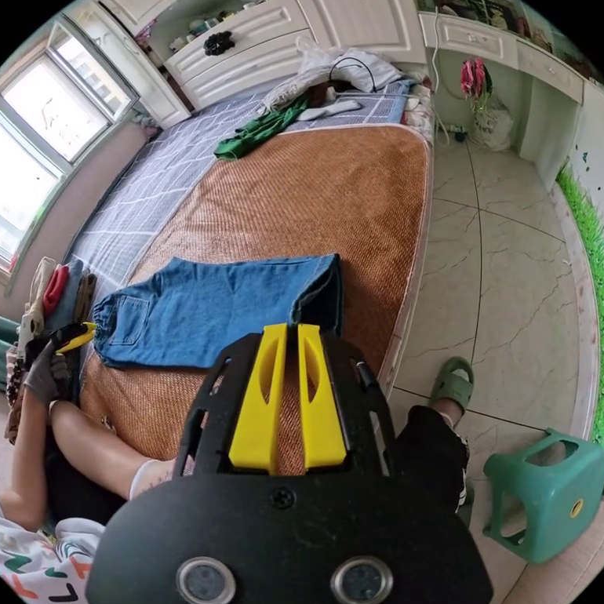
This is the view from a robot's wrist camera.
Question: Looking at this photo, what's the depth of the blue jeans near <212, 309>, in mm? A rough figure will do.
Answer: It's about 418 millimeters away.

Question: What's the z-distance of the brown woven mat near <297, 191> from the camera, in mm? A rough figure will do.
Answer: Somewhere near 527 millimeters.

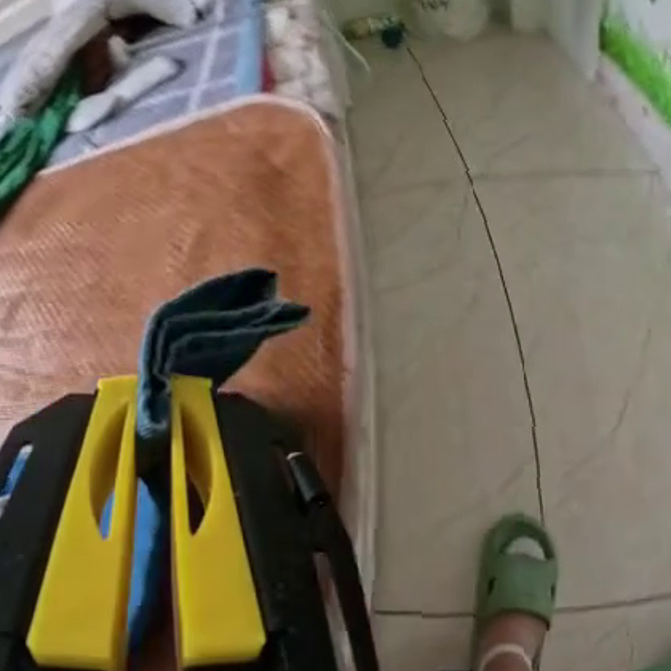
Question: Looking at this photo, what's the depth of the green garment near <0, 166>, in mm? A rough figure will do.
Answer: It's about 700 millimeters away.

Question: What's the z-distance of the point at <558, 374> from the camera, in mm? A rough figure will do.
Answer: Somewhere near 1067 millimeters.

